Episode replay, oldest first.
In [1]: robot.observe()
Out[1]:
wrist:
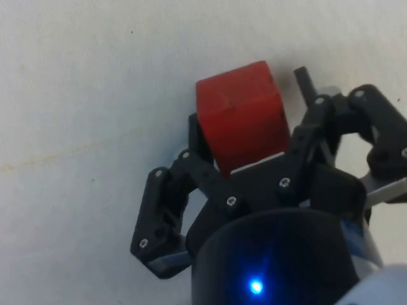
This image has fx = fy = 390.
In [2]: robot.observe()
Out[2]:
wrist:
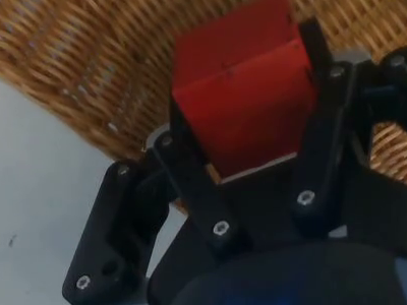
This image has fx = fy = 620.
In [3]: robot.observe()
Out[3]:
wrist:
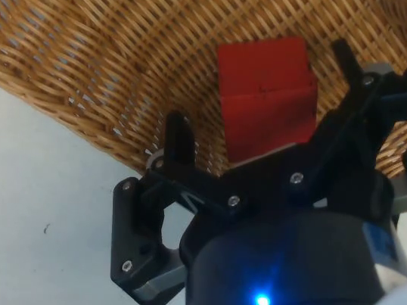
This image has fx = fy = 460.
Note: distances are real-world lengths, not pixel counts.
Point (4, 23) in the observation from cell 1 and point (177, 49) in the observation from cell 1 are 4 in apart.
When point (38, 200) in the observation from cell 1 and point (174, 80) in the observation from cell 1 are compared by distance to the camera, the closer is point (174, 80) in the observation from cell 1.
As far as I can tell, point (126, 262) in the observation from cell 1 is 14 in from the camera.
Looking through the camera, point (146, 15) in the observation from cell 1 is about 9 in away.
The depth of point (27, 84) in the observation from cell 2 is 11 in.
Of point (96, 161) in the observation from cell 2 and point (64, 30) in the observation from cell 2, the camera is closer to point (64, 30) in the observation from cell 2.
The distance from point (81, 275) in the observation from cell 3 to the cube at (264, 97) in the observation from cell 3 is 13 in.
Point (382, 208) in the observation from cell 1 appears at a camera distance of 13 in.
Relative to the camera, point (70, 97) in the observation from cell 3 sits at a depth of 10 in.
